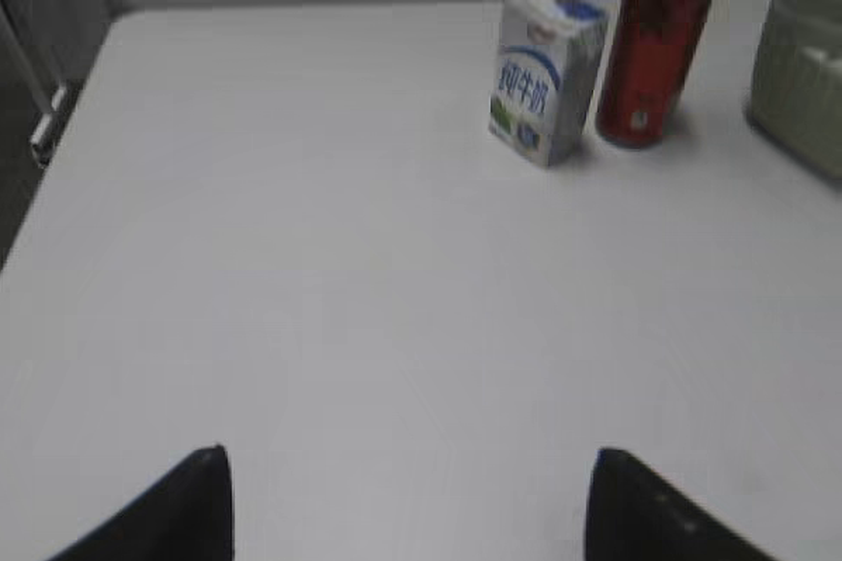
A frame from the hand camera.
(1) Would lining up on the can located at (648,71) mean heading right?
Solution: yes
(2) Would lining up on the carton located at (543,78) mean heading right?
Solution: yes
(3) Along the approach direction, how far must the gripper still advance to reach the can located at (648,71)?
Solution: ~40 cm
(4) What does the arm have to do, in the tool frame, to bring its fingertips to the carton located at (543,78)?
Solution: right 9 cm, up 6 cm and forward 39 cm
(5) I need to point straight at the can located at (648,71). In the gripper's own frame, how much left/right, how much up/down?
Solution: right 17 cm and up 6 cm
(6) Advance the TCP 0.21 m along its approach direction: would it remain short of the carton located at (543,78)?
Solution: yes
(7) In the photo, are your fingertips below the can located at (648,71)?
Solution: yes
